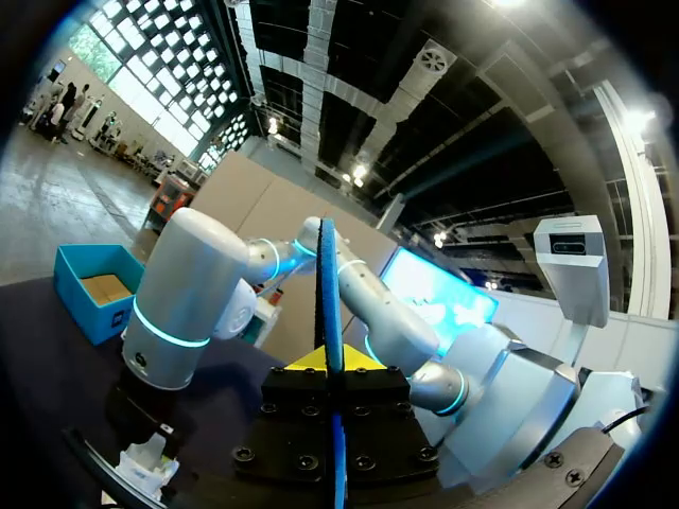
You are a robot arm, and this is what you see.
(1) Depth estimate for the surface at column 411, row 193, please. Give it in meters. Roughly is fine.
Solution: Around 6.14 m
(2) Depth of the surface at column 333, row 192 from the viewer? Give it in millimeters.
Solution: Around 8160 mm
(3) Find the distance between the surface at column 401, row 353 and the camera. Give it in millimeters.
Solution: Around 348 mm
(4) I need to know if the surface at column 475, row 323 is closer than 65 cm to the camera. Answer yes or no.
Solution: No
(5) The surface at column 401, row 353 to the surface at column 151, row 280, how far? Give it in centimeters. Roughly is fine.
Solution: Around 37 cm
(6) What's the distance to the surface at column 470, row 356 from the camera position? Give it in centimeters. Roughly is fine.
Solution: Around 46 cm
